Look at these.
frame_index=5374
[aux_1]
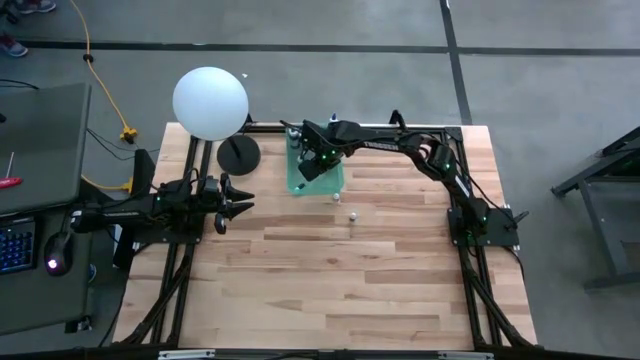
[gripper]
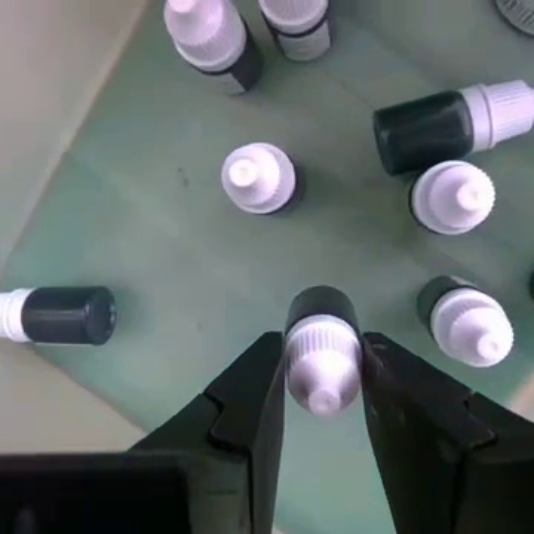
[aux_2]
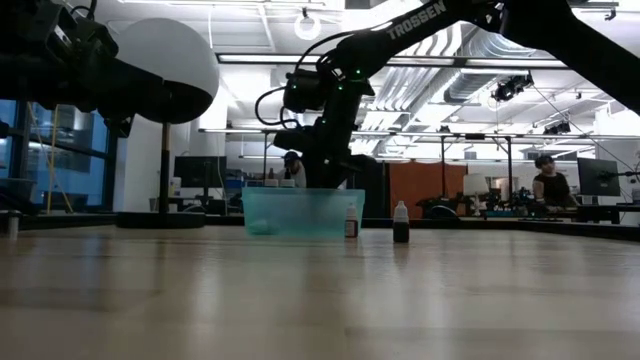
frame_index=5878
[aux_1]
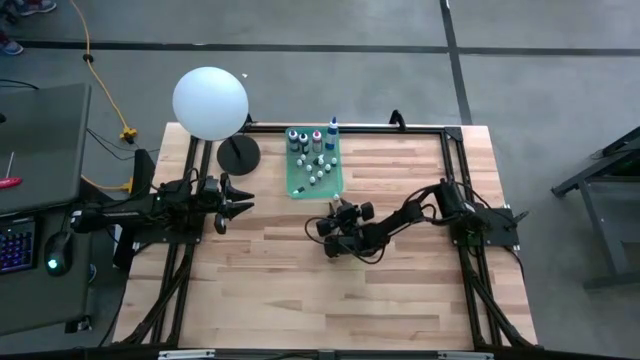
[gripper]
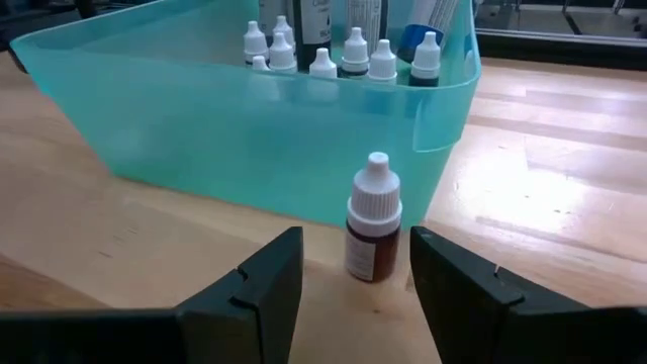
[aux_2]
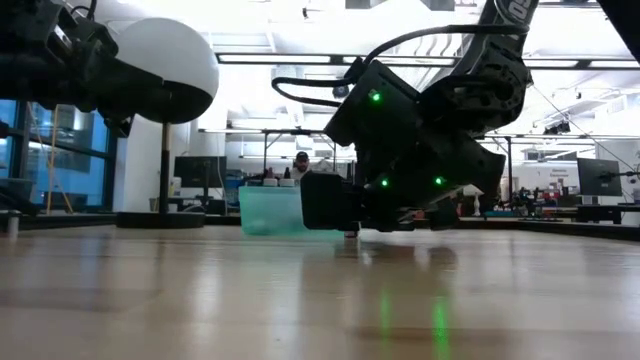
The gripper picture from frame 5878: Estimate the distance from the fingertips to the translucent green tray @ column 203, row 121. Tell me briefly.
7.9 centimeters, roughly.
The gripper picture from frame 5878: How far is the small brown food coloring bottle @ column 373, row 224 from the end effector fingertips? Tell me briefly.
About 0.9 centimeters straight-line.
